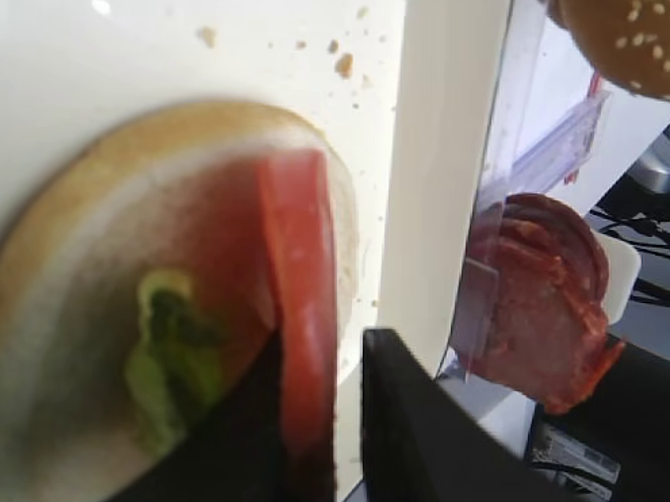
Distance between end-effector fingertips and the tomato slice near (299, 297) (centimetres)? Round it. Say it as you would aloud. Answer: three centimetres
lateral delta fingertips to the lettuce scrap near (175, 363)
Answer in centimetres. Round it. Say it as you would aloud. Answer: left: three centimetres
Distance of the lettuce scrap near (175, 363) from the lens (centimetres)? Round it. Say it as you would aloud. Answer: twelve centimetres
